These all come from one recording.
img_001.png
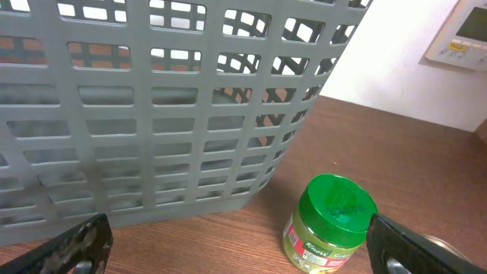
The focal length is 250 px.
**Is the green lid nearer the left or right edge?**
right

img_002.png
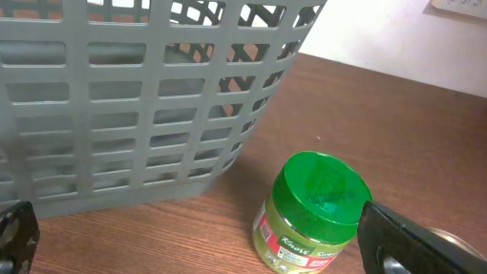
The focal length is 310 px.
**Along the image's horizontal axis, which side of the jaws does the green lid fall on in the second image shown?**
right

